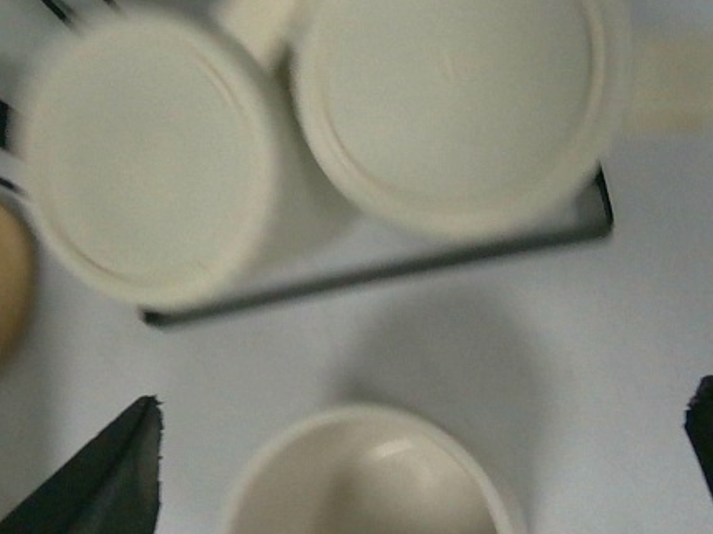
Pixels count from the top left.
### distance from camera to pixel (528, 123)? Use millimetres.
141 millimetres, roughly.

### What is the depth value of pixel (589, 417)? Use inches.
10.4 inches.

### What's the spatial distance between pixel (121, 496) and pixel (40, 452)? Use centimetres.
approx 29.7 centimetres

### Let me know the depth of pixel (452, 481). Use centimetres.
Around 26.8 centimetres.

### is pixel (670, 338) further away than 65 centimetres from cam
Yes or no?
No

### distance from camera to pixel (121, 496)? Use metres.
I'd say 0.084 metres.

